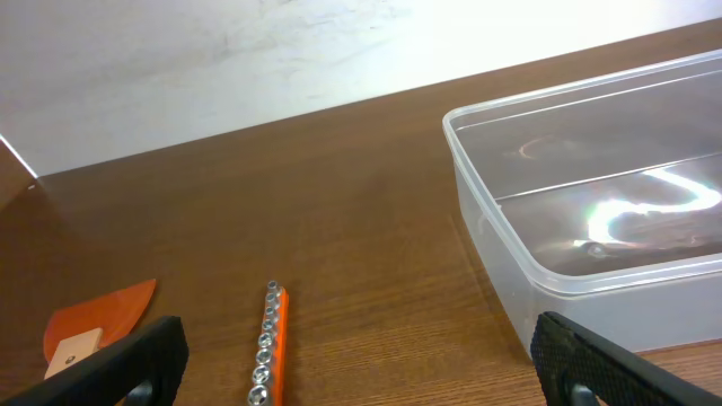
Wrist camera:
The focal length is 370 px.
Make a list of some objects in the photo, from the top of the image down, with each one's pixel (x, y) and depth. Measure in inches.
- clear plastic container: [596, 202], 12.8 in
- orange spatula: [117, 312], 13.4 in

